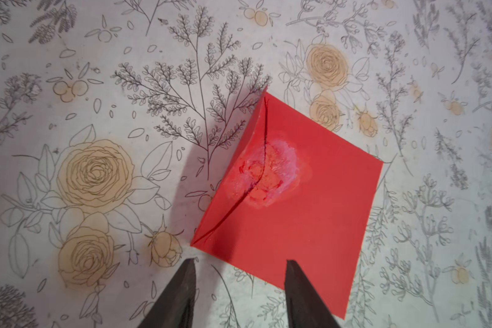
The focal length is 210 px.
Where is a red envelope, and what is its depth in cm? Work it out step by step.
Location: (289, 209)
Opposite edges: (266, 281), (337, 135)
Size in the image = √((337 − 266)² + (281 − 135)²) = 162 px
Real size ≈ 9.5 cm
Depth = focal length × real size ÷ size in the image = 210 × 9.5 ÷ 162 = 12.3 cm
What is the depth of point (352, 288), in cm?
13.5
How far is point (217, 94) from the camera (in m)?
0.138
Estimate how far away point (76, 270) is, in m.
0.104
